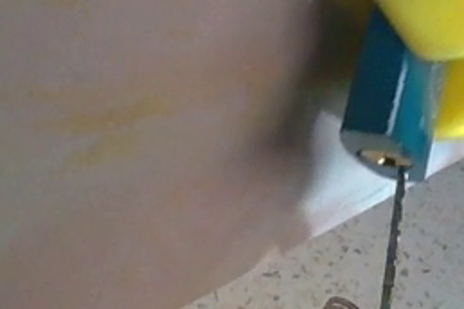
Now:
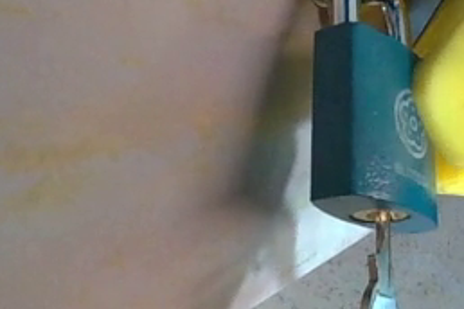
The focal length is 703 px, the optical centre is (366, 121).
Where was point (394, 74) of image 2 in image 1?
moved
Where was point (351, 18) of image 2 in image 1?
moved
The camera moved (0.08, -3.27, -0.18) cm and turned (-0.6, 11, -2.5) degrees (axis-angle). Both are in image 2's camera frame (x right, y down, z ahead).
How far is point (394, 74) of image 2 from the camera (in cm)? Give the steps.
Same point in image 1: it moved, so can't triangulate
Depth by eye ≈ 10.3 cm
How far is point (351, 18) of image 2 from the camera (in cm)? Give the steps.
Same point in image 1: it moved, so can't triangulate
Depth by eye ≈ 10.5 cm
